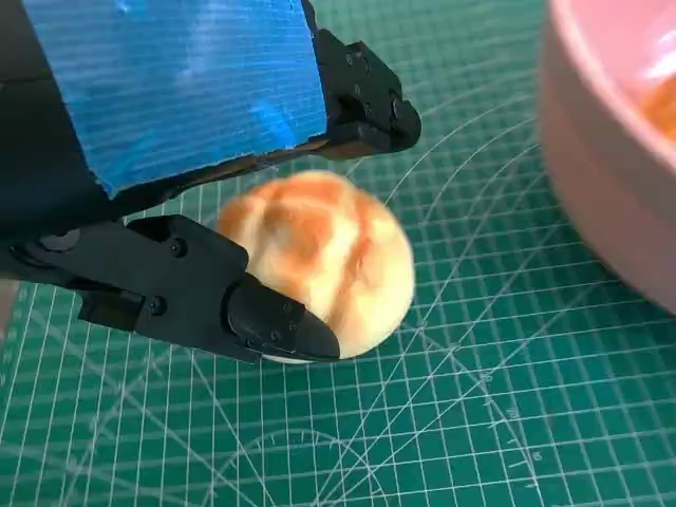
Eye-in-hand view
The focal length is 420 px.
How far from the camera would you say the point at x=670, y=206 is, in m? 0.096 meters
How far into the scene is the point at x=532, y=135, counting from the camera, in m? 0.211 meters
distance from camera to the point at x=635, y=295, in m? 0.170 meters
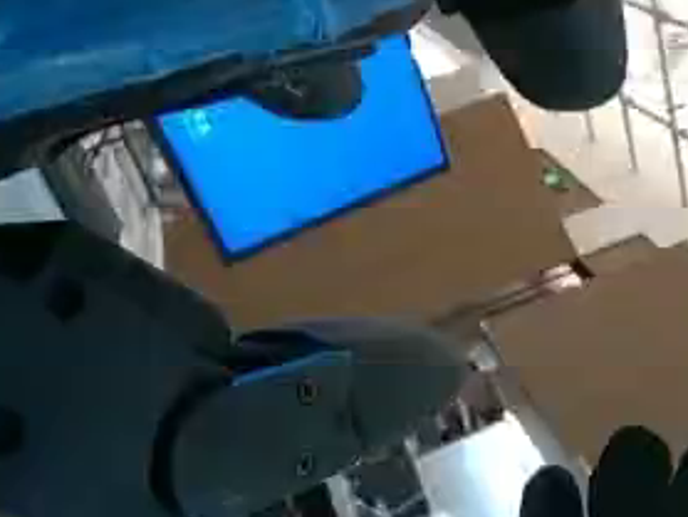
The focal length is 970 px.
How far from the camera would you say the point at x=461, y=456 is, in m? 3.230 meters
How far into the scene is the point at x=501, y=231, counting from the camera, in m? 2.909 meters
distance from camera to the point at x=508, y=364, in m? 3.311 meters
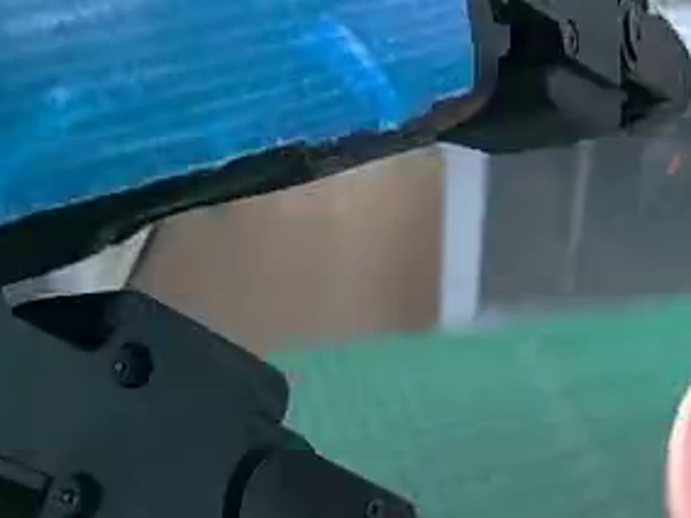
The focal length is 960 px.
How far from the camera would you say the point at x=340, y=379 is, in m? 0.421 meters
How far into the scene is the point at x=404, y=401, counting from the camera, in m? 0.407 meters
distance from camera to the point at x=582, y=240, in m? 1.258 meters
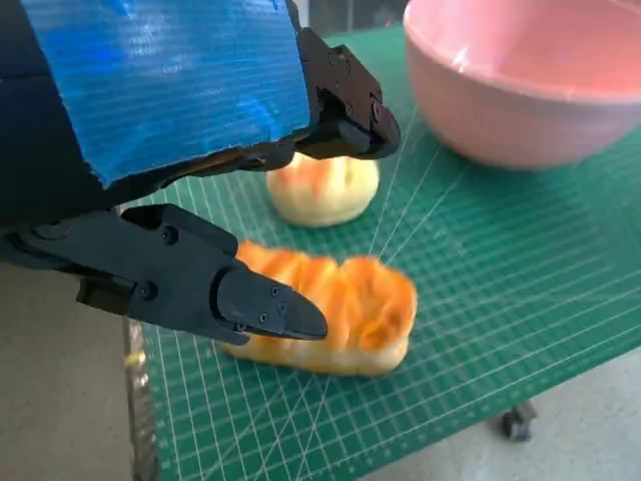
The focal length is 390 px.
How far from the camera would you say the long loaf located at x=335, y=311 is, in m? 0.191 meters
How far into the scene is the bun located at x=323, y=188, counting from the camera, in m? 0.256 meters
distance from camera to the point at x=639, y=228, in m? 0.287 meters
